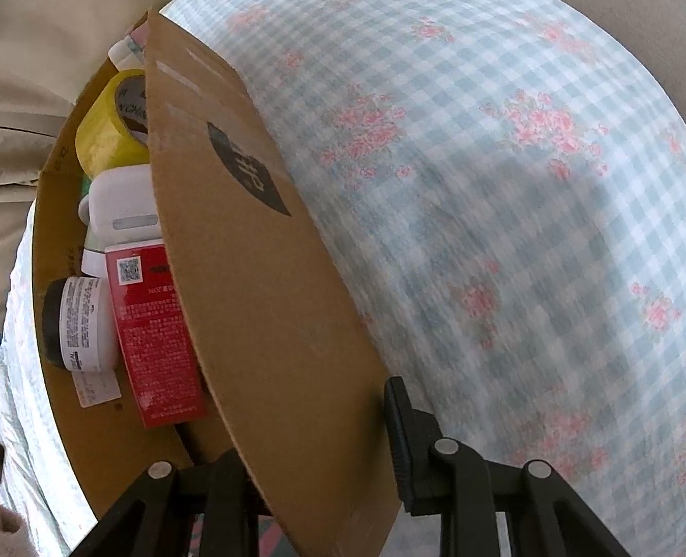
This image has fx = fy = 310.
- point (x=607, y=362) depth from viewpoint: 0.228 m.
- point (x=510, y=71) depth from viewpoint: 0.291 m.
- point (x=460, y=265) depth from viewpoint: 0.299 m.
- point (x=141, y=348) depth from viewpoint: 0.309 m.
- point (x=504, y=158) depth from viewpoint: 0.289 m.
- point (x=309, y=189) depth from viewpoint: 0.382 m.
